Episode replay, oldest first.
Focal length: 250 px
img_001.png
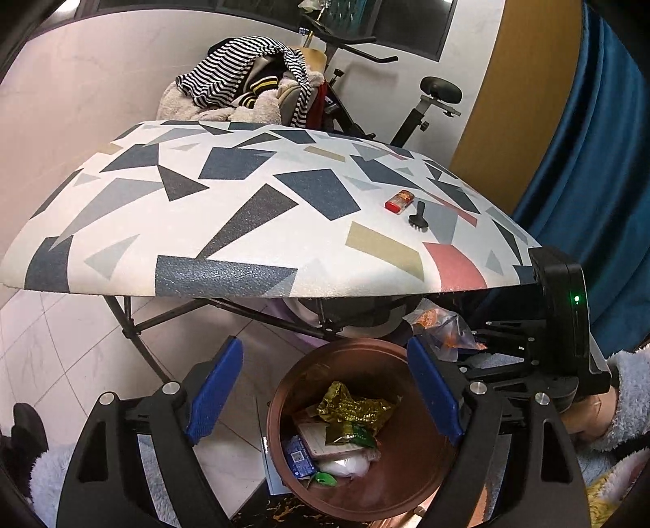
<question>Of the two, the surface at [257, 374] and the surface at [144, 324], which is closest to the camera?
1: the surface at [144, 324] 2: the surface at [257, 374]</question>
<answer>1</answer>
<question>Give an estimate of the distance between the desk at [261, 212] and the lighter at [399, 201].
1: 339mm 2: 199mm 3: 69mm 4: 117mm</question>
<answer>2</answer>
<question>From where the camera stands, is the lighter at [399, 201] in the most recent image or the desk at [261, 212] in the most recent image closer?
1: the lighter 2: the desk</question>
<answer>2</answer>
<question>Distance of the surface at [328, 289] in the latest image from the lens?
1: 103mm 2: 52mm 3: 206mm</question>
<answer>3</answer>
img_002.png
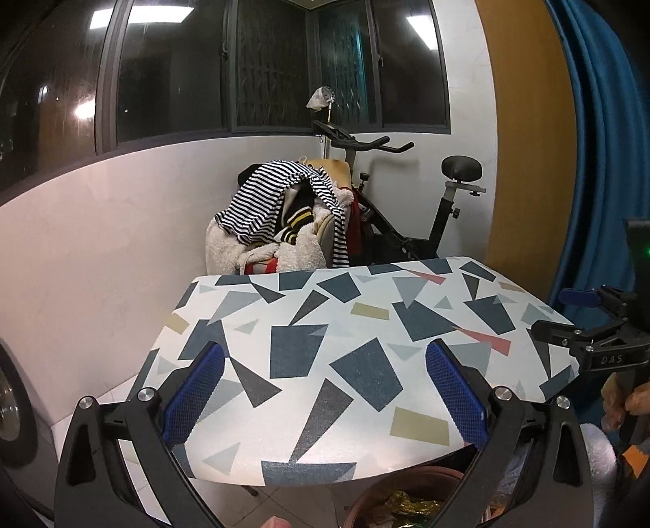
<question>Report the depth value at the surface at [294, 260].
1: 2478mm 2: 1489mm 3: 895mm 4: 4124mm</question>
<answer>3</answer>
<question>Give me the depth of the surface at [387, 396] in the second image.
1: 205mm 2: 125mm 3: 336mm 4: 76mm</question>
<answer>3</answer>
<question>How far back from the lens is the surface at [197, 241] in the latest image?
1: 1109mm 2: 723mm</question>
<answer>1</answer>
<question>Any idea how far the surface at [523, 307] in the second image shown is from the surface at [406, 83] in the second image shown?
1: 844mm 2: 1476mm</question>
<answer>2</answer>
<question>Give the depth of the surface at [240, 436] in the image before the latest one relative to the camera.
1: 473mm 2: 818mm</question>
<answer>1</answer>
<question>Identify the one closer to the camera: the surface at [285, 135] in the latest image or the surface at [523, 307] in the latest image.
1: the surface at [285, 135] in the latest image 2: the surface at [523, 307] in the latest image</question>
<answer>2</answer>
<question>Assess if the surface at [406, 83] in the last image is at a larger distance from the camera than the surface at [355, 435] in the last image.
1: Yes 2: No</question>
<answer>1</answer>
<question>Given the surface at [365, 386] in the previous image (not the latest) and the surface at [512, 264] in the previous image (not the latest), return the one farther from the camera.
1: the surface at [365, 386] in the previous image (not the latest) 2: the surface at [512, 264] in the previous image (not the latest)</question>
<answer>1</answer>
